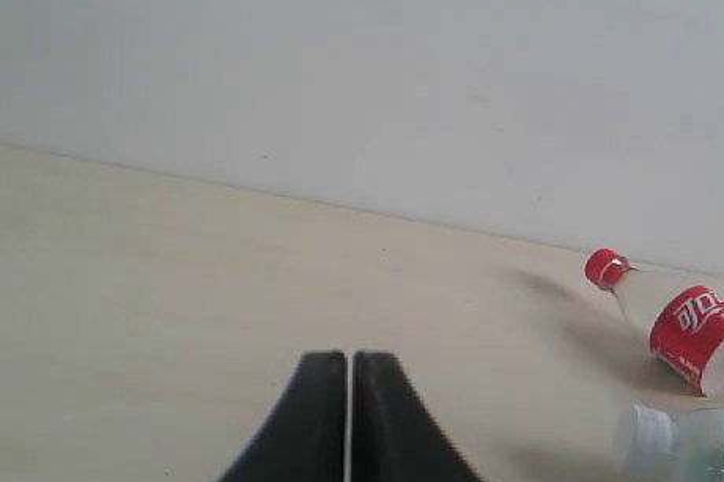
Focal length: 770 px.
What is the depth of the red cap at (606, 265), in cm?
61.2
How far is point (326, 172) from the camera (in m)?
0.690
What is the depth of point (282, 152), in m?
0.680
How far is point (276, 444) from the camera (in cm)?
8.8
